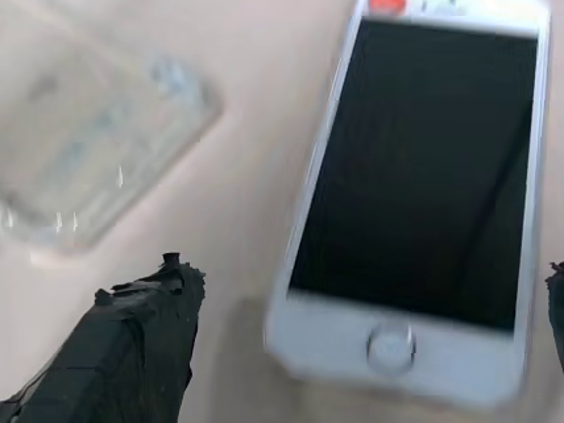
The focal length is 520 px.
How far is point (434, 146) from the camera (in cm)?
12.9
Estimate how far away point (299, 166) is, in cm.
13.3
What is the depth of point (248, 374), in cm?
11.2
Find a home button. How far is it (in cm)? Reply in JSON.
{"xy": [389, 343], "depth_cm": 10.9}
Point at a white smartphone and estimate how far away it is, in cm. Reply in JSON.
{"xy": [403, 287], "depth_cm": 11.3}
